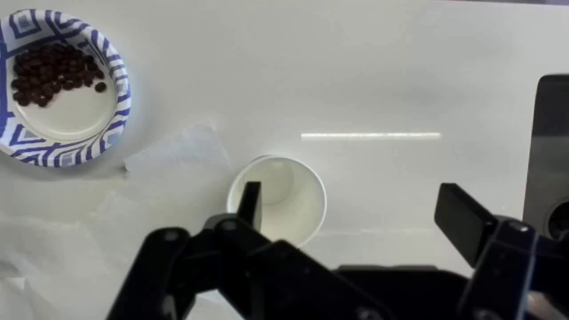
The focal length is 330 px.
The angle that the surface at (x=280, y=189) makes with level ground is 6 deg.
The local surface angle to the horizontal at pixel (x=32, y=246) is 1 deg.
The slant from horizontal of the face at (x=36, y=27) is 57 deg.
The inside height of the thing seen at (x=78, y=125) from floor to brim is 3.4 cm.
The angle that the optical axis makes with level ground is 79 deg.
